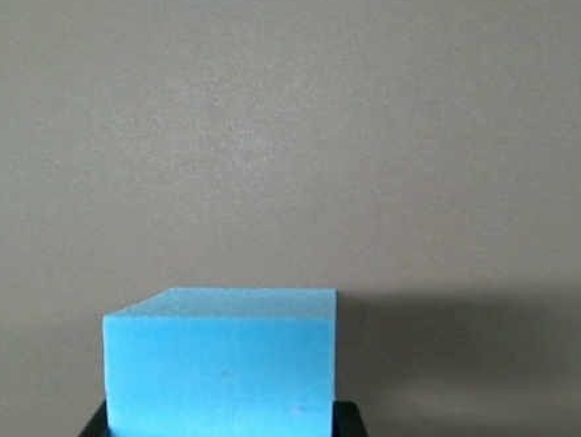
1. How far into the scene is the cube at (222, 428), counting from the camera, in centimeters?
Looks like 12.0 cm.
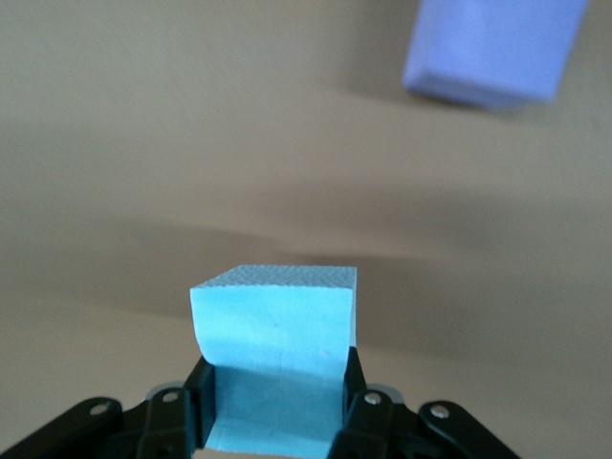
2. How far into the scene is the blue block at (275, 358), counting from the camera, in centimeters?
Looks like 13.2 cm.
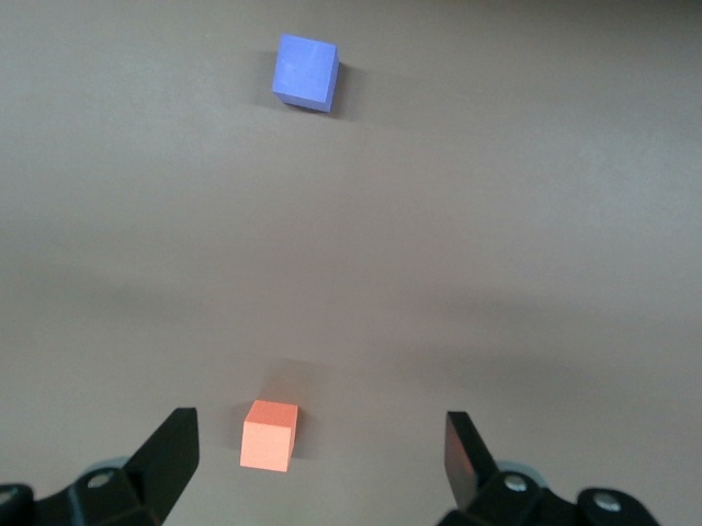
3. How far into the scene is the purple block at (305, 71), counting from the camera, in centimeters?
Looks like 45.1 cm.
